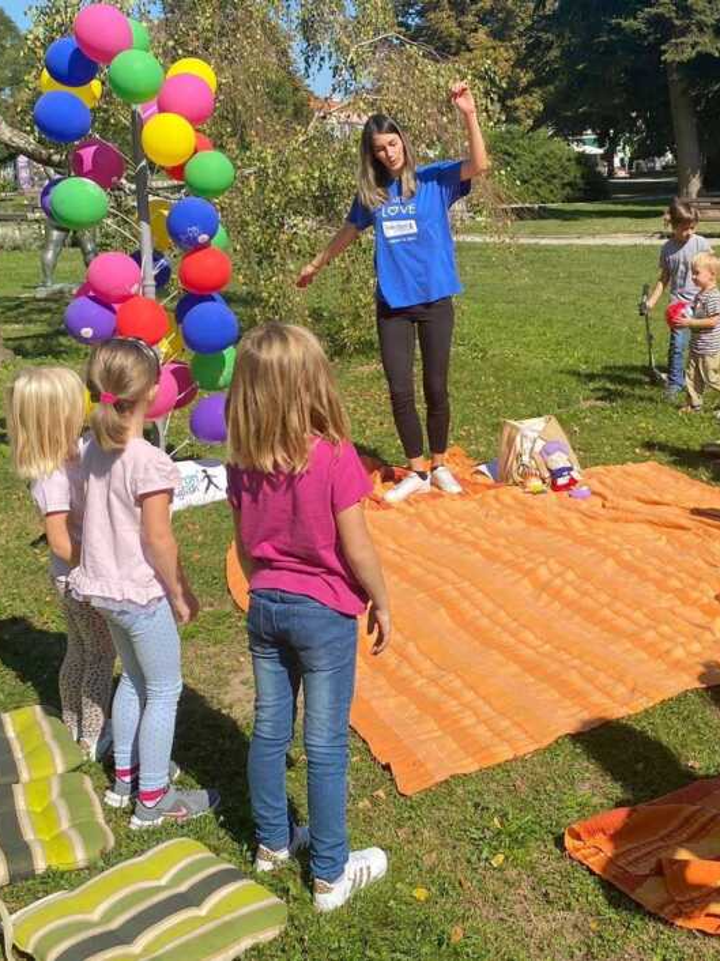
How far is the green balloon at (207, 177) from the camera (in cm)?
696.5
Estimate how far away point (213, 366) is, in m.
7.199
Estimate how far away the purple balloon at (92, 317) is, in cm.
691.4
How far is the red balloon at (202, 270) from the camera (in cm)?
690.2
